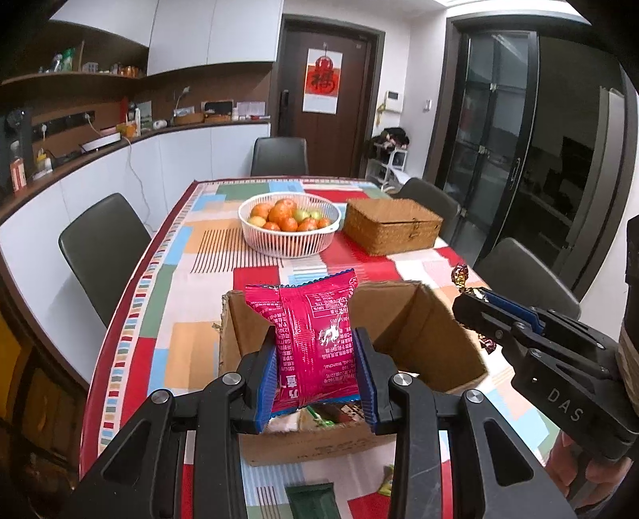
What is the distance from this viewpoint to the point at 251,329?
0.270 meters

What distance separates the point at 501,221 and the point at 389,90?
5.311ft

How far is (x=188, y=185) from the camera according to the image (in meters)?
1.712

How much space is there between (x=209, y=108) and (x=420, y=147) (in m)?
1.822

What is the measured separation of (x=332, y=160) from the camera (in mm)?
2361

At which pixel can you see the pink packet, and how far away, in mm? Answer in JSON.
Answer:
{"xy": [314, 339], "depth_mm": 100}

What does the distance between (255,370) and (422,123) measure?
7.505ft

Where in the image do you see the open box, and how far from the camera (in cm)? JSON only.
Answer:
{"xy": [447, 339], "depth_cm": 24.1}

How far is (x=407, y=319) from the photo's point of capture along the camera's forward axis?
314mm

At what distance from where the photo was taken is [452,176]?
1.653 meters

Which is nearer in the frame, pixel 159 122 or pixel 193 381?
pixel 193 381

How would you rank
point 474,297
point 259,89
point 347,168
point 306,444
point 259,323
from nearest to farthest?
point 474,297 → point 306,444 → point 259,323 → point 259,89 → point 347,168

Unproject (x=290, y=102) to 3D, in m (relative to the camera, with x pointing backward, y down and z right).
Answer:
(-1.893, -1.584, -0.251)

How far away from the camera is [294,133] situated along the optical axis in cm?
210.0

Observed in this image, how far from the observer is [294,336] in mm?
100

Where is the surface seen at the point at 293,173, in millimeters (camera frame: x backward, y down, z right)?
(-1577, -674, -159)

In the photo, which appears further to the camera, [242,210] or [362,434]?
[242,210]

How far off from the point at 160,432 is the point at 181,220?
76.1 cm

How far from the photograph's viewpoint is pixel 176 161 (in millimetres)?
1566
